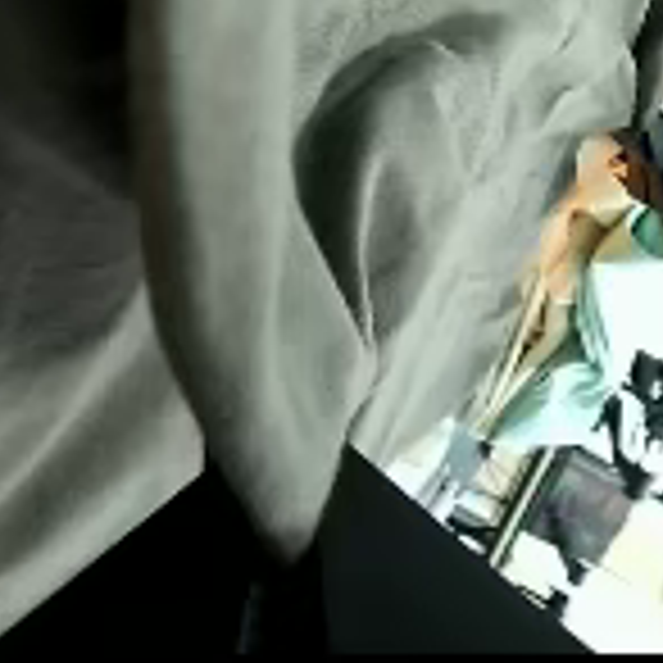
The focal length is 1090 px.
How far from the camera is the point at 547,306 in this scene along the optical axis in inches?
36.29

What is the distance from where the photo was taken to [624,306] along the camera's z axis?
0.91 meters

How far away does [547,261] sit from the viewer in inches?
35.21

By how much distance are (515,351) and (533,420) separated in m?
0.08

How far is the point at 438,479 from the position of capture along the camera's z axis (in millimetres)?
967

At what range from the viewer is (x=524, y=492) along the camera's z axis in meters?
3.09

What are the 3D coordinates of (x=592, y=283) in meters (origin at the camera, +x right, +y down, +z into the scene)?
(0.208, -0.038, 0.879)

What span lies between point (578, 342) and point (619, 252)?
0.349 ft

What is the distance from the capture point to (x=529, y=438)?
1.02 metres

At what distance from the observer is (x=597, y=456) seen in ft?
9.80

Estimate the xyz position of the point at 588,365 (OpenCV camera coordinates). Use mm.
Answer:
(222, 29, 957)

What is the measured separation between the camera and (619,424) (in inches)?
110.11

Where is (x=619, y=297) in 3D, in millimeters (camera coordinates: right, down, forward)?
(234, -28, 896)

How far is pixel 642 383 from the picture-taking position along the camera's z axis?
286.2 centimetres
